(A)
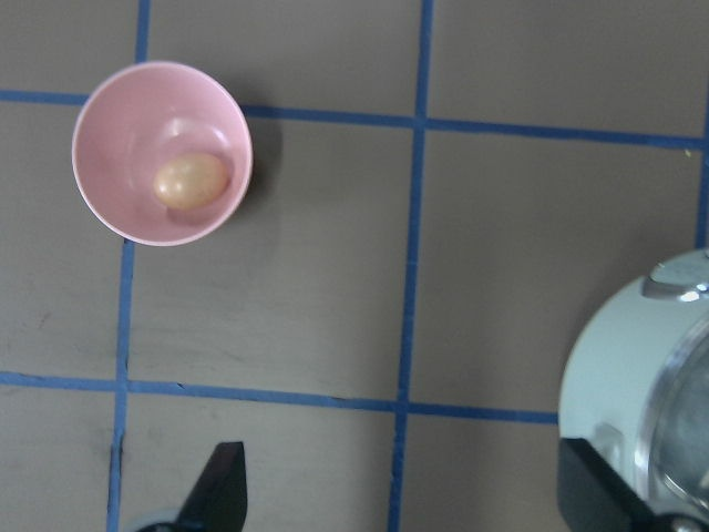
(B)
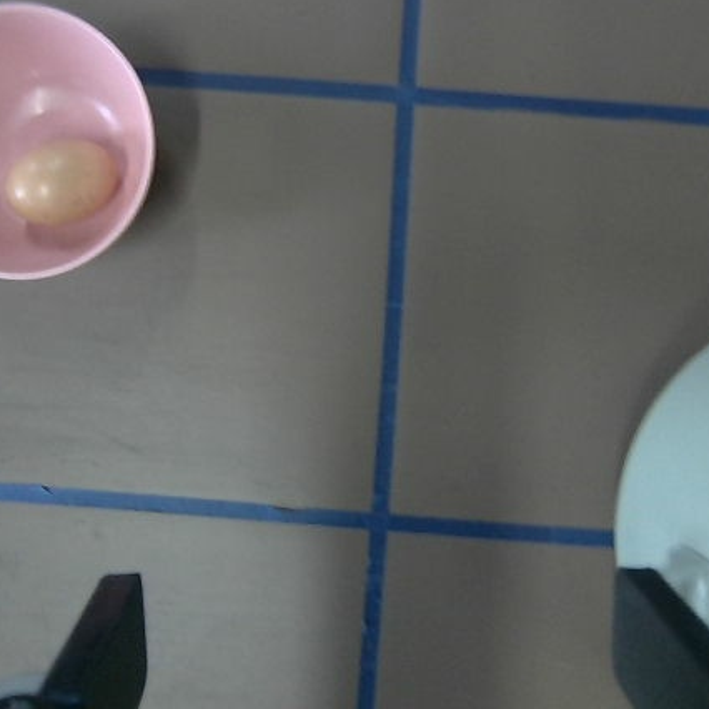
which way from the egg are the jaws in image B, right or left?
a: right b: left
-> a
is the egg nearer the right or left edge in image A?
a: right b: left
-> b
